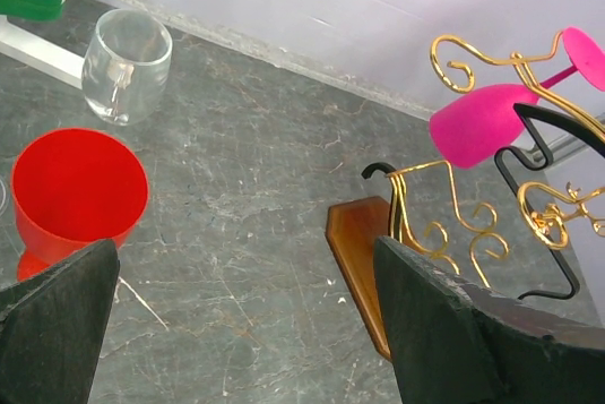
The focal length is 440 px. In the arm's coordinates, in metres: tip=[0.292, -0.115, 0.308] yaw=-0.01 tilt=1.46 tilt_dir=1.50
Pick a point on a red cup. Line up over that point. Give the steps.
Red cup: pixel (78, 180)
Spot straight below the gripper: (103, 381)
Offset right in the image ≈ -0.056 m
Offset up in the image ≈ 0.123 m
Image right, in the arm's axes = (cos(yaw), sin(yaw)) = (cos(-0.01), sin(-0.01)) = (1.000, -0.010)
Image up, in the arm's axes = (-sin(yaw), cos(yaw)) = (0.010, 1.000)
Move = offset right × image right + offset up × image up = -0.056 × (1.000, -0.010) + 0.123 × (0.010, 1.000) = (-0.055, 0.124) m
New position = tip + move = (0.292, -0.115) + (-0.055, 0.124) = (0.237, 0.009) m
Distance to move = √((-0.055)² + 0.124²) = 0.136 m
Lined up to begin with (within 0.02 m)? 0.136 ≥ 0.02, so no
